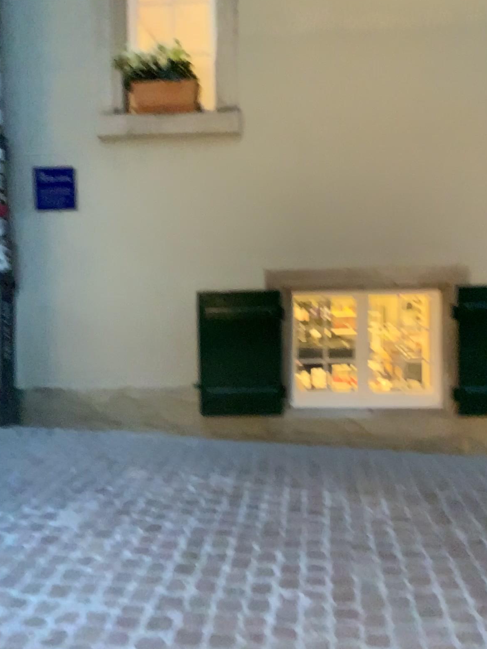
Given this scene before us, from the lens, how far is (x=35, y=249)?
14.4ft

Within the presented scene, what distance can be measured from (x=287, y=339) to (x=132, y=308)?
1070 millimetres

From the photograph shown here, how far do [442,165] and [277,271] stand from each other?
4.07 feet

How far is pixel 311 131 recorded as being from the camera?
4183 mm

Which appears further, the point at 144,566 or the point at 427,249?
the point at 427,249

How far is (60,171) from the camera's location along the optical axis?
4306mm

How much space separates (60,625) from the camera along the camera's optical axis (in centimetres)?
227

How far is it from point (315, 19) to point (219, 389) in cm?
244

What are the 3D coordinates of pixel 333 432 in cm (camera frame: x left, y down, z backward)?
(-59, 70, -435)

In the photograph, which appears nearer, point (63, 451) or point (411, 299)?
point (63, 451)

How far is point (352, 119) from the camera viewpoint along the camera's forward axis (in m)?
4.15

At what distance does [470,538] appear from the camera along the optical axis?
2998 mm

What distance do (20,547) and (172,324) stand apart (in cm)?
192

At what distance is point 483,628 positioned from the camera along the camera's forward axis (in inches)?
91.4

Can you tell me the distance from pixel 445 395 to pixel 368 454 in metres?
0.66

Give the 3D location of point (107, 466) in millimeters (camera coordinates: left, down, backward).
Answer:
(750, 782, -3700)

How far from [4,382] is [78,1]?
2.53 meters

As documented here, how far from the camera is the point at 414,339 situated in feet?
14.5

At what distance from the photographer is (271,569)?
269cm

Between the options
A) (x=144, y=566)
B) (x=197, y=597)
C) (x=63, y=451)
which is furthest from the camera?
(x=63, y=451)

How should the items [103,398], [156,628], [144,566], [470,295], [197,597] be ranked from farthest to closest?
1. [103,398]
2. [470,295]
3. [144,566]
4. [197,597]
5. [156,628]

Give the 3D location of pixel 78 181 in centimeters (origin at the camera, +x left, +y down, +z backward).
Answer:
(108, -94, -432)

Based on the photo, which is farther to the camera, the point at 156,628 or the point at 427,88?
the point at 427,88
